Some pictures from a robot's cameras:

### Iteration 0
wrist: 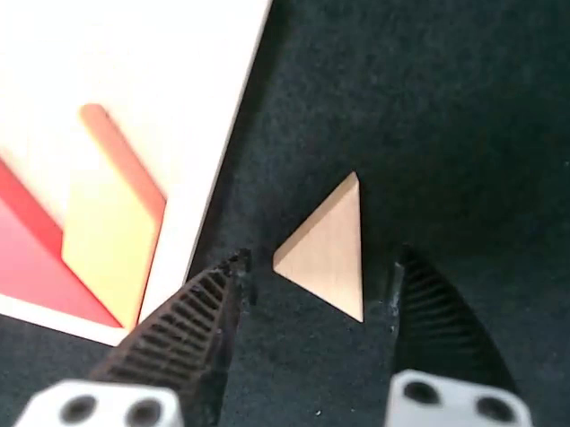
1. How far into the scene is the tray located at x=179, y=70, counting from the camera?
3.9 inches
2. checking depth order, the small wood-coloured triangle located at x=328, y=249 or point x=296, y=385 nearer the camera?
the small wood-coloured triangle located at x=328, y=249

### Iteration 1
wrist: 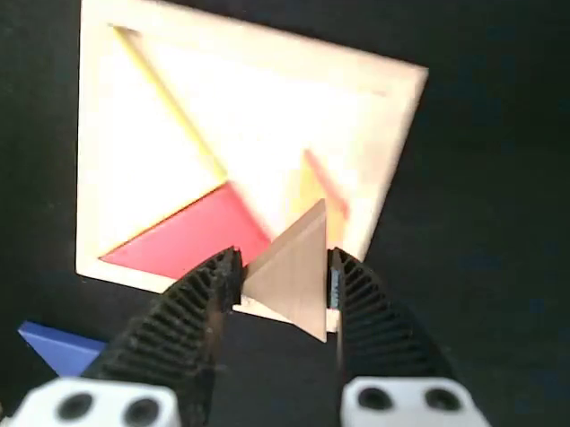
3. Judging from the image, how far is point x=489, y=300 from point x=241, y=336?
4.7 inches
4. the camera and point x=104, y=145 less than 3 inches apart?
no
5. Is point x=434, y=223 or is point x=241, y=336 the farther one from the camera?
point x=241, y=336
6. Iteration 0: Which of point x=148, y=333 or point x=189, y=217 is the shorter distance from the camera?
point x=148, y=333
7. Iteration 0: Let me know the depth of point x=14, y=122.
4.2 inches

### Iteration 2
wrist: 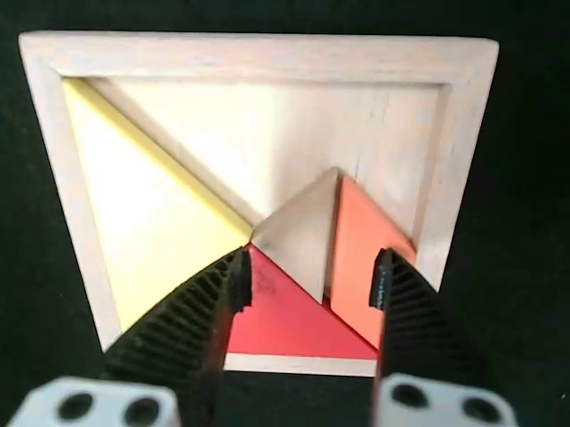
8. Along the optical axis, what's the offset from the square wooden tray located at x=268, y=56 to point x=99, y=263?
1.4 inches
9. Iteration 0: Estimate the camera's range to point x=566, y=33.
3.7 inches
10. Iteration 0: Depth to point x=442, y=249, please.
4.9 inches
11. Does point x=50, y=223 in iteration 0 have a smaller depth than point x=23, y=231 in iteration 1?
yes
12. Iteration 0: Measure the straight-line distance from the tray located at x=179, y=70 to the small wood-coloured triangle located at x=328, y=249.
2.6 inches
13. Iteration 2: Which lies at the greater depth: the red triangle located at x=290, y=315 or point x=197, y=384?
the red triangle located at x=290, y=315
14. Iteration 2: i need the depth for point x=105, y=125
4.8 inches
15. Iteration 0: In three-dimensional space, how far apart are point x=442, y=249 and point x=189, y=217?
3.0 inches
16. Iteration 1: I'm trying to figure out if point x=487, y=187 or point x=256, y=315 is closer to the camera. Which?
point x=487, y=187
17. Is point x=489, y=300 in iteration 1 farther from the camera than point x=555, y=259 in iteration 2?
yes
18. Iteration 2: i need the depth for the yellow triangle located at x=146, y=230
5.4 inches
